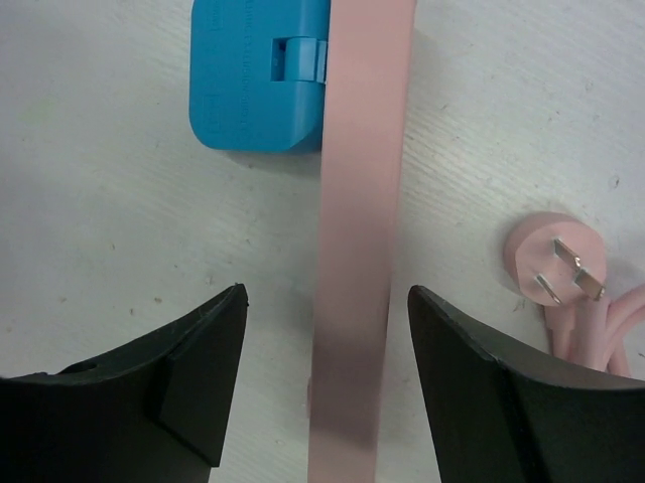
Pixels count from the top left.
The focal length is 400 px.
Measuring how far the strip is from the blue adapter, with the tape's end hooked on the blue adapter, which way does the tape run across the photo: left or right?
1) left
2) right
2
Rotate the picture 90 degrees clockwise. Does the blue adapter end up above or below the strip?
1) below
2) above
2
